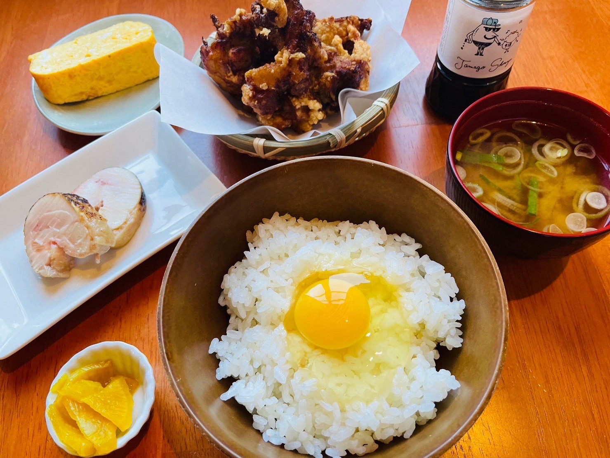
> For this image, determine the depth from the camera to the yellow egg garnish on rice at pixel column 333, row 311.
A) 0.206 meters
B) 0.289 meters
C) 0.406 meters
B
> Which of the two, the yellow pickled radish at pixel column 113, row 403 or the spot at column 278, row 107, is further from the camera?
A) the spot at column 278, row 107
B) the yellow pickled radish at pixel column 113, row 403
A
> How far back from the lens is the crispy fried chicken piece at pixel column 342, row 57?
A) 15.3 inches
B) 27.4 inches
A
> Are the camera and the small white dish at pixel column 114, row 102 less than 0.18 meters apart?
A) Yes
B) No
B
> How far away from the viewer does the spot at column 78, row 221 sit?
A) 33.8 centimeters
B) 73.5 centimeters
A
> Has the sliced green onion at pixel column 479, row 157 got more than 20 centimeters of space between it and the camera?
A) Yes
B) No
A
